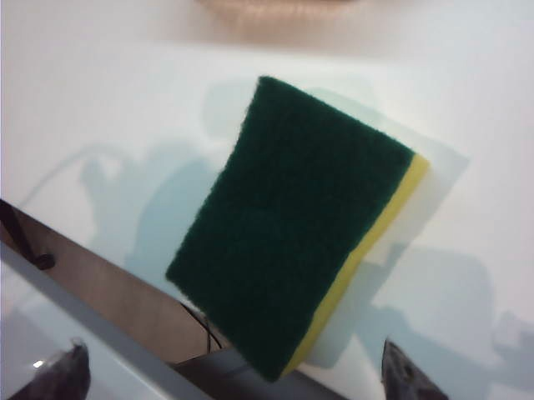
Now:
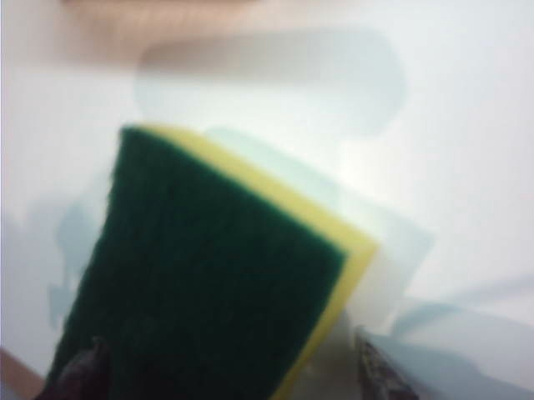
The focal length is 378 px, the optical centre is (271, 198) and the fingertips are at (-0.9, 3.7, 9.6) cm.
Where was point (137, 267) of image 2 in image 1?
[258, 172]
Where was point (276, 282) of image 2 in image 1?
[362, 173]
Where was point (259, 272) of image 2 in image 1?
[351, 168]
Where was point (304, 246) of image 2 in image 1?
[385, 147]
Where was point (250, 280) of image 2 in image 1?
[343, 173]
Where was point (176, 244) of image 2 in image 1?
[290, 154]
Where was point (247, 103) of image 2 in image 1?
[338, 72]
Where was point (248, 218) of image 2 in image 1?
[346, 134]
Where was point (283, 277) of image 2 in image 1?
[367, 169]
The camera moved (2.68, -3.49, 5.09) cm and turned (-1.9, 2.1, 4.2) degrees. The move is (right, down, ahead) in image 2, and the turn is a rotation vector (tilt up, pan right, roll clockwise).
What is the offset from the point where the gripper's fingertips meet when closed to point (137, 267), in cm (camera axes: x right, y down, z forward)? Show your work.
Same point in image 1: (258, 172)
Lens distortion: small
With the camera's turn undone = (258, 172) rotated by (1.9, -2.1, -4.2) degrees = (242, 161)
Disparity in y = 161 − 267 = -106 px
Pixels from centre = 161 − 198 = -37 px
Depth = (focal length × move down − pixels from centre × move ahead) / disparity = (378 × (-3.49) − (-37) × 5.09) / (-106) = (-1319.22 − (-188.33)) / (-106) = -1130.89 / (-106) = 10.7 cm
Right of the camera = (x − centre x) × depth / focal length = (137 − 271) × 10.7 / 378 = -3.8 cm
Down from the camera = (y − centre y) × depth / focal length = (267 − 198) × 10.7 / 378 = 2.0 cm
From the fingertips = (right, down, depth) − fingertips = (-3.8, 2.0, 10.7) − (-0.9, 3.7, 9.6) = (-2.9, -1.7, 1.1) cm
Would closing now pinch that exact spot? no
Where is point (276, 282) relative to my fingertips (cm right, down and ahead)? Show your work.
Same point in image 1: (362, 173)
Lens distortion: small
With the camera's turn undone = (362, 173) rotated by (1.9, -2.1, -4.2) degrees = (345, 155)
Disparity in y = 155 − 282 = -127 px
Pixels from centre = 155 − 198 = -43 px
Depth = (focal length × move down − pixels from centre × move ahead) / disparity = (378 × (-3.49) − (-43) × 5.09) / (-127) = (-1319.22 − (-218.87)) / (-127) = -1100.35 / (-127) = 8.7 cm
Right of the camera = (x − centre x) × depth / focal length = (276 − 271) × 8.7 / 378 = 0.1 cm
Down from the camera = (y − centre y) × depth / focal length = (282 − 198) × 8.7 / 378 = 1.9 cm
From the fingertips = (right, down, depth) − fingertips = (0.1, 1.9, 8.7) − (-0.9, 3.7, 9.6) = (1.0, -1.8, -0.9) cm
Would closing now pinch that exact spot? no
